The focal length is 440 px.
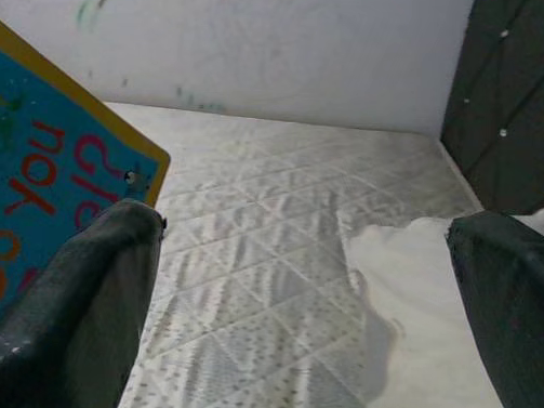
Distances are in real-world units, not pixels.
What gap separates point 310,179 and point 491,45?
528 millimetres

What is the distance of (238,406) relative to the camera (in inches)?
20.49

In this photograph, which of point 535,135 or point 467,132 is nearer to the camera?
point 535,135

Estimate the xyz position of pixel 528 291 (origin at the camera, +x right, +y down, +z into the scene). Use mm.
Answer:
(42, 14, 72)

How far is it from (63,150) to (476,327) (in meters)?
0.24

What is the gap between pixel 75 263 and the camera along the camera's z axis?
0.220ft

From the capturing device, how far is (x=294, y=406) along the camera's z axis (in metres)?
0.53

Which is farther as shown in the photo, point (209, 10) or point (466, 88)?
point (209, 10)

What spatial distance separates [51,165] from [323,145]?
3.445 feet

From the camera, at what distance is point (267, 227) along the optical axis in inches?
34.08

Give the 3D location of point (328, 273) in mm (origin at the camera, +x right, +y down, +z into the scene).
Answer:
(95, 118, 755)

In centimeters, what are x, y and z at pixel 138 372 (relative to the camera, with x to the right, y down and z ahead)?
(-16.5, 21.0, 54.8)

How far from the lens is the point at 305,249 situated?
81.0 centimetres

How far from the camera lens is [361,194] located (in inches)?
40.16

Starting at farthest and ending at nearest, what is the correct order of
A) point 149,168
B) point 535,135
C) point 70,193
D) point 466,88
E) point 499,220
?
1. point 466,88
2. point 535,135
3. point 149,168
4. point 70,193
5. point 499,220

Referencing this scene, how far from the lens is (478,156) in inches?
41.07

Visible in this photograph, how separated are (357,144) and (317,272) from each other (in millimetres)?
624

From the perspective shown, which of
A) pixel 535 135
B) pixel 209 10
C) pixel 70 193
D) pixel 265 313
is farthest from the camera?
pixel 209 10

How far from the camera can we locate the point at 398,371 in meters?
0.44

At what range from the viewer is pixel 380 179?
1095mm

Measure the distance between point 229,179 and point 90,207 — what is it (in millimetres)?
764

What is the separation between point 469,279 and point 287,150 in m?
1.13

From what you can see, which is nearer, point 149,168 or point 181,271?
point 149,168
